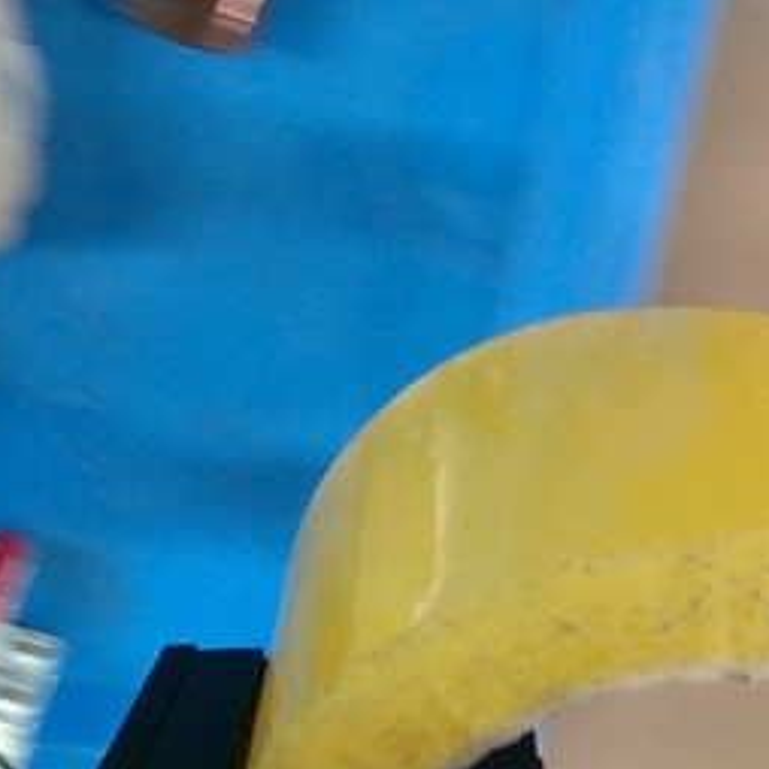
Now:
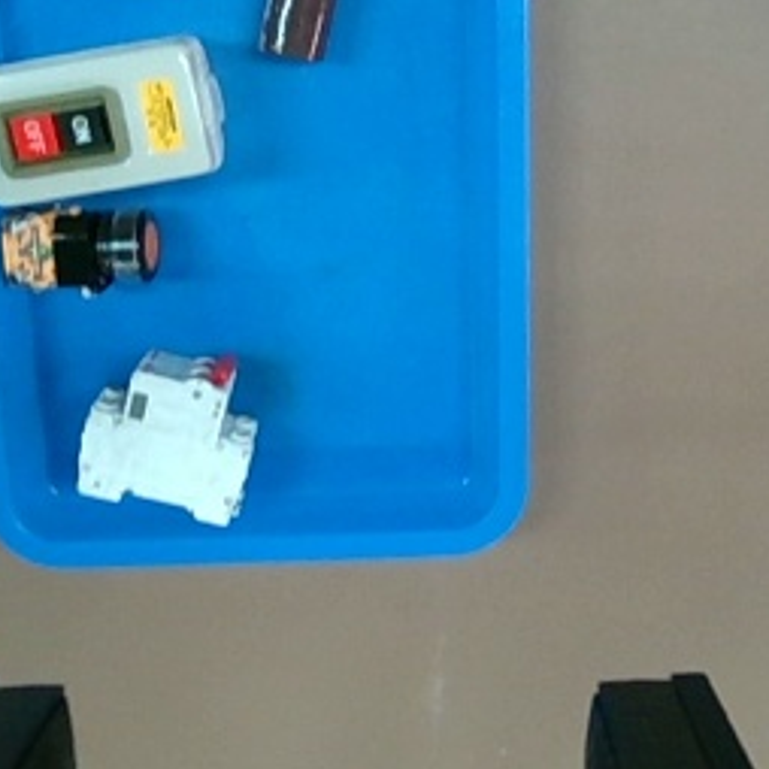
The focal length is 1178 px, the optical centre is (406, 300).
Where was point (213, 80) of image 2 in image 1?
[19, 50]
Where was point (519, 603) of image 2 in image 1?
out of view
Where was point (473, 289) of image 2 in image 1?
hidden
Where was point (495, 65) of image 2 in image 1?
[607, 123]
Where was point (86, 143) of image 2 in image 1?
out of view
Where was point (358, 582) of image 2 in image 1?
out of view
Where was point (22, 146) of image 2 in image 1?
out of view
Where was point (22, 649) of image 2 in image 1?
out of view
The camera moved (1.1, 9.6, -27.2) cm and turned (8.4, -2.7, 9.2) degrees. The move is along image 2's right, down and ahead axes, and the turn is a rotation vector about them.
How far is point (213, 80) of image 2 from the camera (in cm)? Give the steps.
In image 1: (19, 50)
Lens distortion: small
With the camera's turn undone = (19, 50) rotated by (-8.4, 2.7, -9.2) degrees = (65, 286)
Shift in y = 286 - 80 = 206 px
Pixels from centre = 286 - 300 = -14 px
Depth = (focal length * move down - pixels from centre * move ahead) / shift = (1178 * 9.6 - (-14) * (-27.2)) / 206 = (11308.8 - 380.8) / 206 = 10928 / 206 = 53.0 cm
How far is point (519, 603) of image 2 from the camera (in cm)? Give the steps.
In image 1: out of view, so can't triangulate
Depth: about 61.7 cm
